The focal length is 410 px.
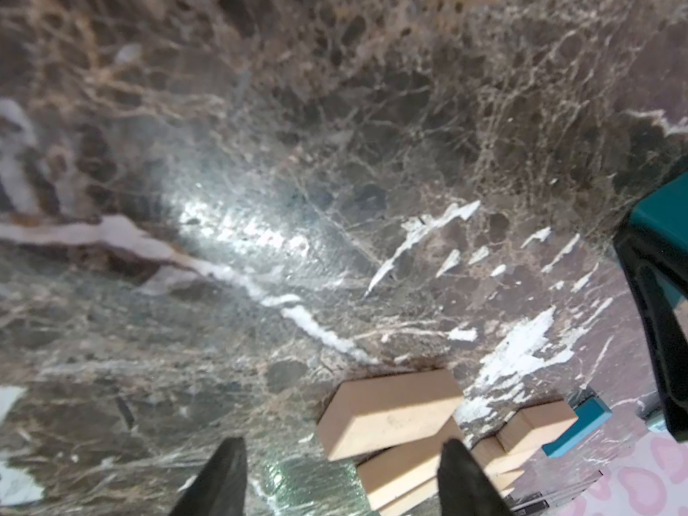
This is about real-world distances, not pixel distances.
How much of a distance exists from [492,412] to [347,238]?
20.3 centimetres

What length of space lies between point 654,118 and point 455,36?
0.310 feet

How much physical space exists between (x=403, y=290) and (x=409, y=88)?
0.07 metres

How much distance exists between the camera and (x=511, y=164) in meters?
0.12

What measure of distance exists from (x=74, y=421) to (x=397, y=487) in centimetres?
16.9

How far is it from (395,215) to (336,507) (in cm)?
20.7

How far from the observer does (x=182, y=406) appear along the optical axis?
0.426ft

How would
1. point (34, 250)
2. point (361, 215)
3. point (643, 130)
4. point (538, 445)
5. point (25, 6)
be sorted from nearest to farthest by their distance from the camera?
point (25, 6) < point (34, 250) < point (361, 215) < point (643, 130) < point (538, 445)

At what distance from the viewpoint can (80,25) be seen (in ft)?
0.20

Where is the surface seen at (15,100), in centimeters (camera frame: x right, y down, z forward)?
(-5.2, -2.3, 6.3)

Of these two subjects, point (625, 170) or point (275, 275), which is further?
point (625, 170)

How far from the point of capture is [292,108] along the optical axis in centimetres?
8.2

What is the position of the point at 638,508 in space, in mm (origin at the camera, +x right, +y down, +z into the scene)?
(522, 413, 753)

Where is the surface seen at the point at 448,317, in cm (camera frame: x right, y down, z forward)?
(4.1, 2.2, 16.4)

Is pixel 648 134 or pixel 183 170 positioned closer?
pixel 183 170

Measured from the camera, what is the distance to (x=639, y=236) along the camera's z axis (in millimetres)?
162

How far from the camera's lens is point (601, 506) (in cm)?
79.7

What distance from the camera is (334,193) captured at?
10.0cm

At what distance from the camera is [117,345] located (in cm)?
10.4

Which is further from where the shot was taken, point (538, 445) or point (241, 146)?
point (538, 445)

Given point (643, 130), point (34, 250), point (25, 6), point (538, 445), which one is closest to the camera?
point (25, 6)

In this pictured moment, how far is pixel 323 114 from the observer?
0.281 feet

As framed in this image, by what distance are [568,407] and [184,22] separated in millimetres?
341
